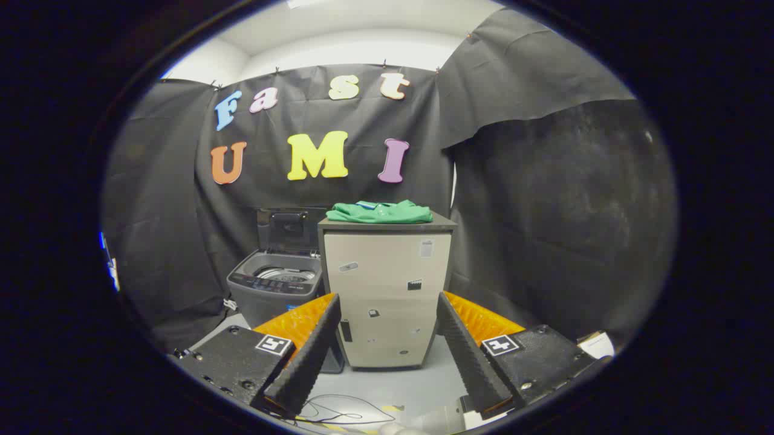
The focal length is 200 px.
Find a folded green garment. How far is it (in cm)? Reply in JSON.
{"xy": [380, 212], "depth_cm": 59.0}
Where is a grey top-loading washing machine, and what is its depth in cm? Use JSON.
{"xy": [275, 284], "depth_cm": 53.4}
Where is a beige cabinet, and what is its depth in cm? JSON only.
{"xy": [387, 290], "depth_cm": 56.3}
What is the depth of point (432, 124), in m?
1.054
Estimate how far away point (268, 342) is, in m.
0.060
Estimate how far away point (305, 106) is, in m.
0.910
